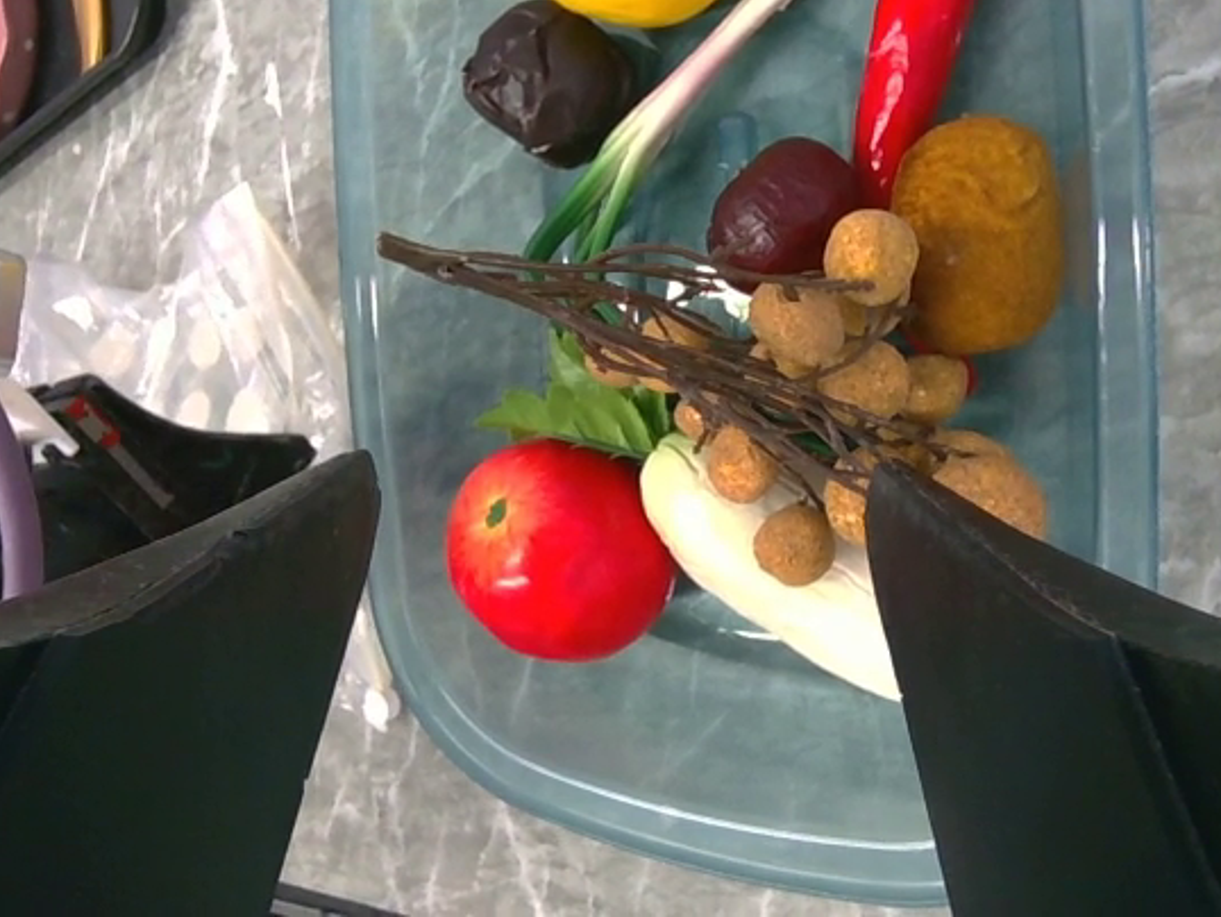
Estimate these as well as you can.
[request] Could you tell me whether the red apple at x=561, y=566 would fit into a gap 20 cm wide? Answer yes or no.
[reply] yes
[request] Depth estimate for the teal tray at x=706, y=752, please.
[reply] about 35.1 cm
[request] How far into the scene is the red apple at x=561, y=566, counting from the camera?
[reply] about 28.7 cm
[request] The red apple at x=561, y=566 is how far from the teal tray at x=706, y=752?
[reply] about 12.0 cm
